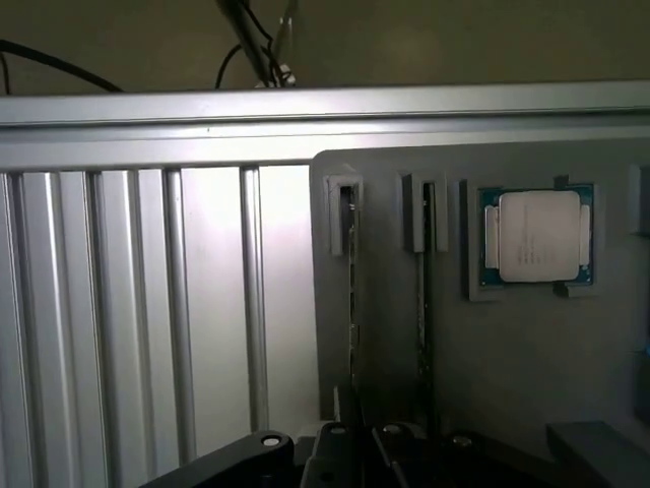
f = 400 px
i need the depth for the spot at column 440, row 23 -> About 102.7 centimetres.
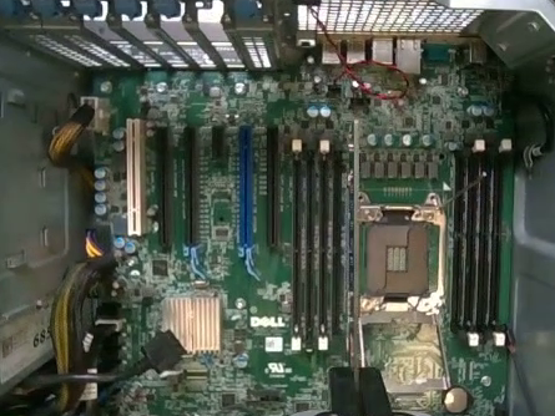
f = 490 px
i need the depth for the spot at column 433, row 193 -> About 37.3 centimetres.
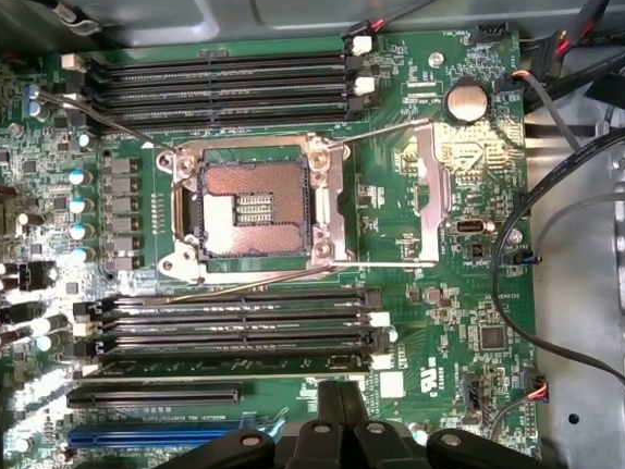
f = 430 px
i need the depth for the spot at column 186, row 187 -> About 22.7 centimetres.
